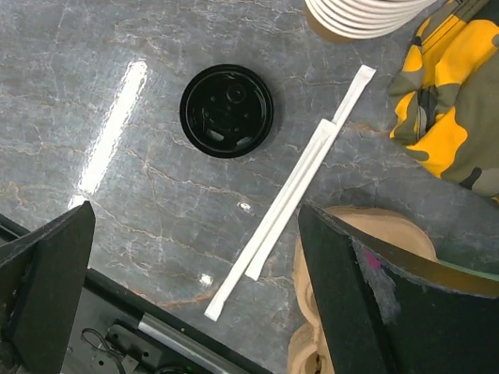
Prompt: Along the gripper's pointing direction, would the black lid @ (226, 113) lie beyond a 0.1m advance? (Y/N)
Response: Y

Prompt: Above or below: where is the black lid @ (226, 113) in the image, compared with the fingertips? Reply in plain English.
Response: The black lid @ (226, 113) appears above the fingertips in the image.

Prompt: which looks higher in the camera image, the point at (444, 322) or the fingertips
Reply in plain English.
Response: In the camera image, the fingertips appear higher than the point at (444, 322).

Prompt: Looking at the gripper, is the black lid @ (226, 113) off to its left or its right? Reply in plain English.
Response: In the photo, the black lid @ (226, 113) is found to the right of the gripper.

